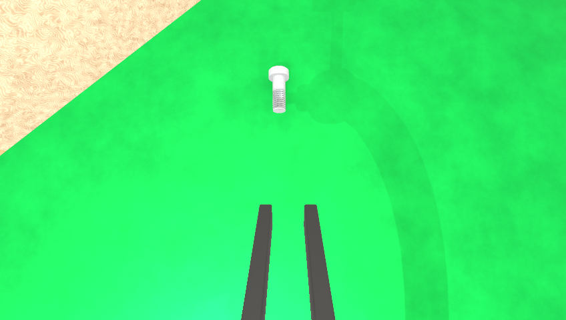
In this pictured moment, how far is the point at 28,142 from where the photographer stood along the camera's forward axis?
0.40 meters

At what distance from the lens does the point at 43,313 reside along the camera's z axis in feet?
1.15

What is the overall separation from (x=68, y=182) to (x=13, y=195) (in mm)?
73

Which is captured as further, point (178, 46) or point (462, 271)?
point (178, 46)

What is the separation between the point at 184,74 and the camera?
42.9 centimetres

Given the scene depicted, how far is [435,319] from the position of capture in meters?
0.37

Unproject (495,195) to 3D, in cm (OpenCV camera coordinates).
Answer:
(31.9, 5.4, 41.1)

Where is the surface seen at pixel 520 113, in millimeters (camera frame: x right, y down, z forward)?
(384, -76, 442)

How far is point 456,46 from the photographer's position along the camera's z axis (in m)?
0.46

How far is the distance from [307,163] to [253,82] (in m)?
0.15

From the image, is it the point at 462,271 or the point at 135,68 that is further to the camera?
the point at 135,68

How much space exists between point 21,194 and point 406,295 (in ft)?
1.81

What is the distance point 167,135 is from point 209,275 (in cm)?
20.9

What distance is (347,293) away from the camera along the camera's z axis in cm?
37.2

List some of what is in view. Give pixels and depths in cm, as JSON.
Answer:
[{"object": "bolt", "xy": [278, 87], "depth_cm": 40.4}]

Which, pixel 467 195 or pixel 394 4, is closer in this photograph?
pixel 467 195

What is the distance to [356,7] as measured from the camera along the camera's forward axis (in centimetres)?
47.0

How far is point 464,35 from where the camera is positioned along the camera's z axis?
0.47 m
